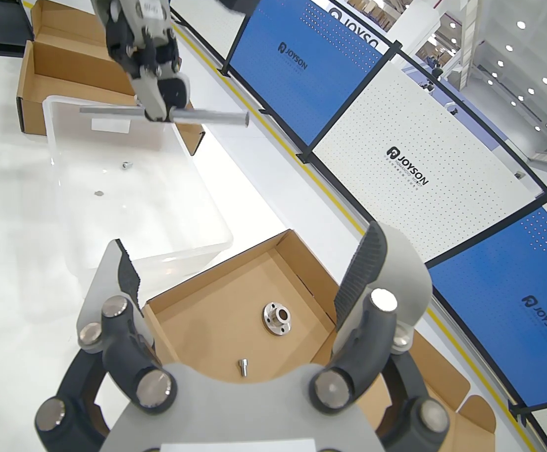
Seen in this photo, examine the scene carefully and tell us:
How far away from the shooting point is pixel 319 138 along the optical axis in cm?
136.9

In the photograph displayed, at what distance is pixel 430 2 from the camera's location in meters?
2.544

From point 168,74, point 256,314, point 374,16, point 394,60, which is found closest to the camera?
point 168,74

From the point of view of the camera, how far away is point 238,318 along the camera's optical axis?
0.365m

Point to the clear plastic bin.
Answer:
[141,201]

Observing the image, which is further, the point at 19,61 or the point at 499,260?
the point at 499,260

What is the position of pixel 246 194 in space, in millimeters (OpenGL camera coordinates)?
(-68, 77, -586)

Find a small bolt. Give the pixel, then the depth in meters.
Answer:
(244, 366), 0.324 meters

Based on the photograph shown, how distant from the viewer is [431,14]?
253.1 cm

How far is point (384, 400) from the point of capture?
324mm

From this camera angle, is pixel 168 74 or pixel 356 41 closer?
pixel 168 74

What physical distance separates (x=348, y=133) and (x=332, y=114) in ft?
0.460

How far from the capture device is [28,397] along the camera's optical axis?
0.639ft

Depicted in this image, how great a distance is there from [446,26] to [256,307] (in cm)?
465.6

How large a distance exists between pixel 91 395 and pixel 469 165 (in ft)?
4.533

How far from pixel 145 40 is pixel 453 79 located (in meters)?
5.227

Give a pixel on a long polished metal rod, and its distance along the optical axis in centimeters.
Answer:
(201, 115), 24.8 centimeters

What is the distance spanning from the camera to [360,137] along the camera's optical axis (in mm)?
1263

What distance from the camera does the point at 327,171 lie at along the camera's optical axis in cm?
142.2

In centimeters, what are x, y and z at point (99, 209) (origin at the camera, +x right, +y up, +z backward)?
(-25.7, 2.3, -32.8)

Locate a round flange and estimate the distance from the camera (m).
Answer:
(277, 316), 0.386 m
